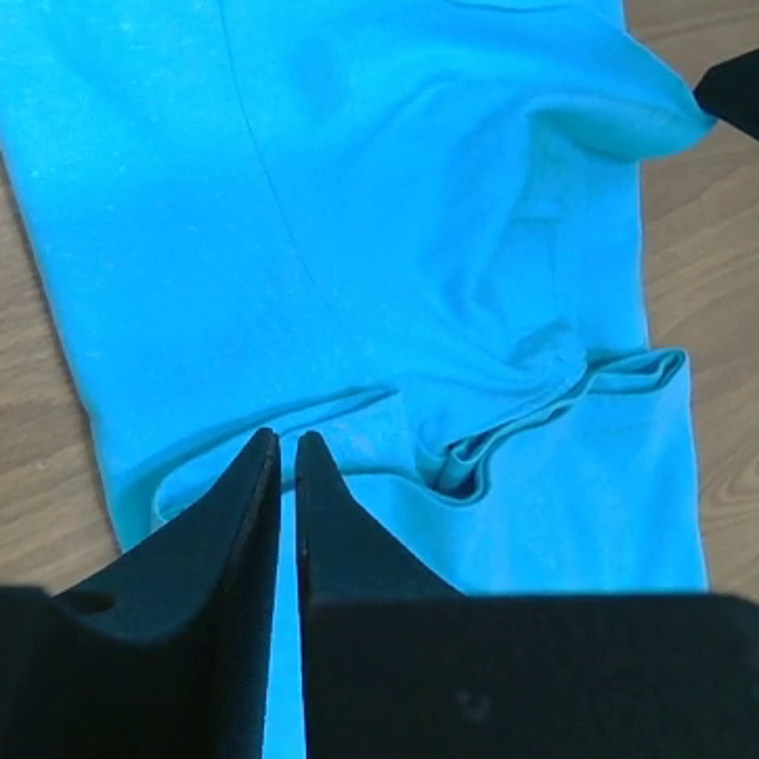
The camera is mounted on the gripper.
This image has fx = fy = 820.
I need to know whether the cloth @ (326, 103) is less than 0.089 meters from the hand's fingertips. (Y/N)
N

